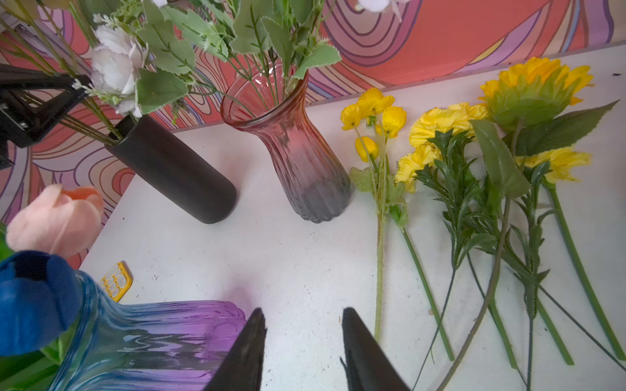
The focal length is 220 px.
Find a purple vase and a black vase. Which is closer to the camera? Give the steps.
Purple vase: pixel (314, 178), depth ≈ 29.7 cm
Black vase: pixel (159, 158), depth ≈ 34.5 cm
Depths: 29.7 < 34.5
Closer: purple vase
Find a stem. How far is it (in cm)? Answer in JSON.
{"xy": [407, 239], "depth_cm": 30.3}
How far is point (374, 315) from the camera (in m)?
0.280
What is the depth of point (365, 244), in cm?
32.7
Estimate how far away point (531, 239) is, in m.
0.237
